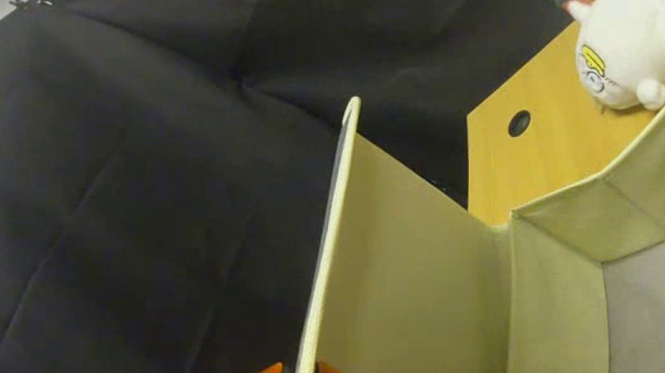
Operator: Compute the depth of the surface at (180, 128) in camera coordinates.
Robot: Approximately 94.1 centimeters
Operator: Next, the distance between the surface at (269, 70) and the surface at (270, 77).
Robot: Approximately 2.4 centimeters
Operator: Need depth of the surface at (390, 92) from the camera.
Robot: Approximately 100.5 centimeters
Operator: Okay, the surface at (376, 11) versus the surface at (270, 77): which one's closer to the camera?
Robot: The surface at (376, 11)
